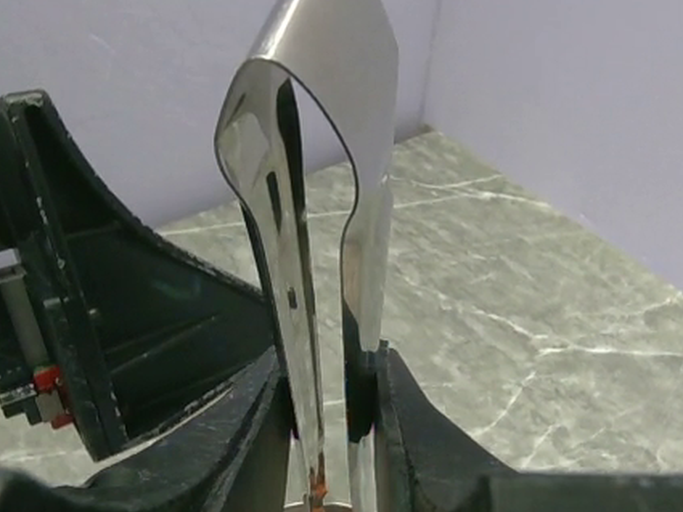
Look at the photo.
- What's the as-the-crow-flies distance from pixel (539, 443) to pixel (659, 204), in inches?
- about 10 in
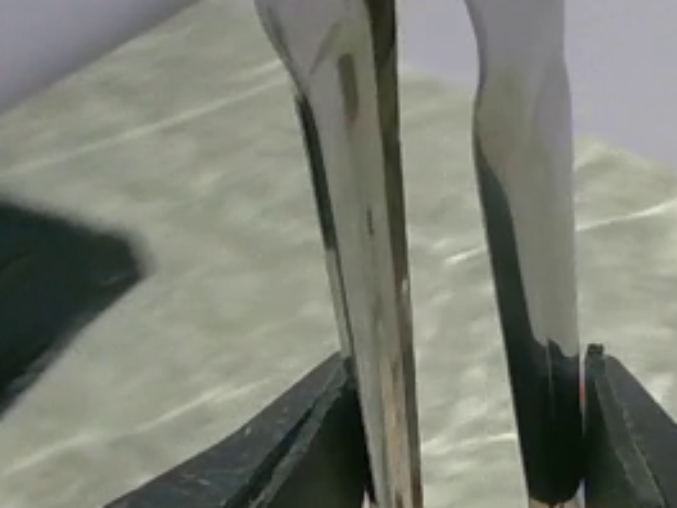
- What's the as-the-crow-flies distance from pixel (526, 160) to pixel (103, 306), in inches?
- about 7 in
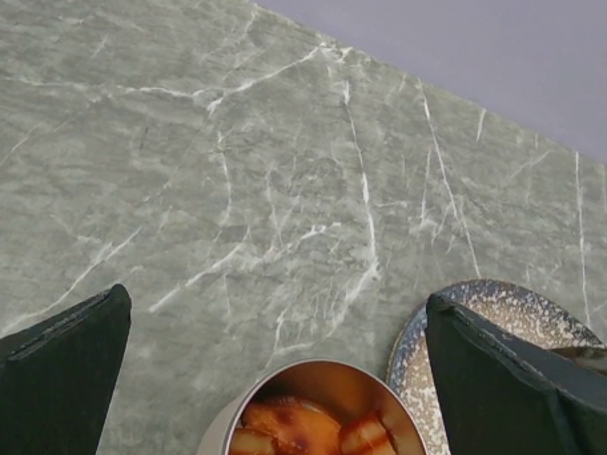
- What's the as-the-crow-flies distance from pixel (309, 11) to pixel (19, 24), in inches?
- about 11 in
